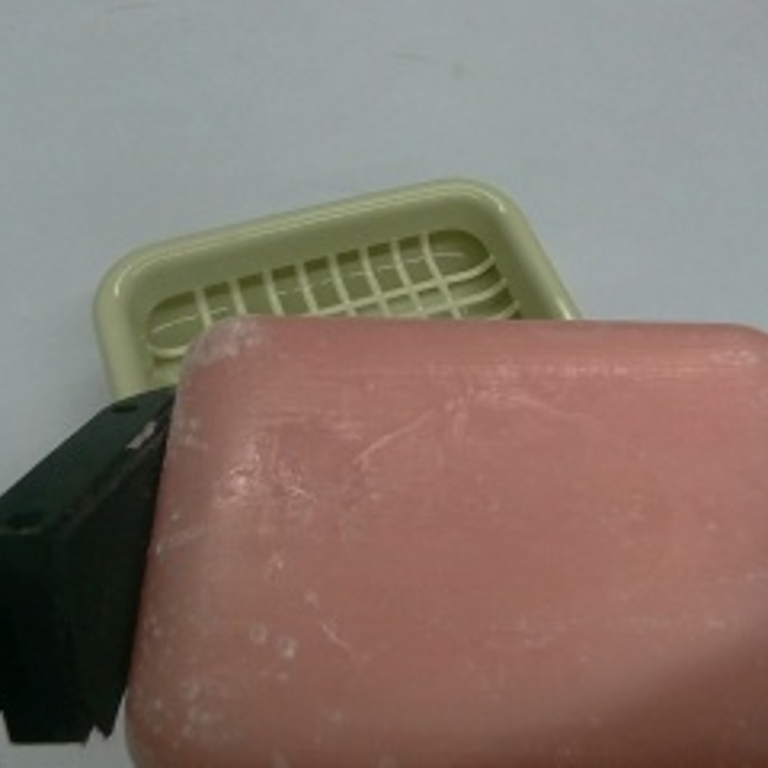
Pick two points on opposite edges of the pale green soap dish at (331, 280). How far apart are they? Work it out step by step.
Actual span ≈ 12.3 cm
Edges: (94, 322), (538, 243)
Span in the image = √((538 − 94)² + (322 − 243)²) = 451 px
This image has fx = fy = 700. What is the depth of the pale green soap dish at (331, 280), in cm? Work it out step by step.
Distance = focal length × actual span ÷ span in the image = 700 × 12.3 ÷ 451 = 19.1 cm
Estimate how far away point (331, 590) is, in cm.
6.3
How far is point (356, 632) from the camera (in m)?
0.06
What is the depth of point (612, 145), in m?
0.27
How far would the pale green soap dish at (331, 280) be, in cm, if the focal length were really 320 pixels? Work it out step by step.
Distance = focal length × actual span ÷ span in the image = 320 × 12.3 ÷ 451 = 8.7 cm
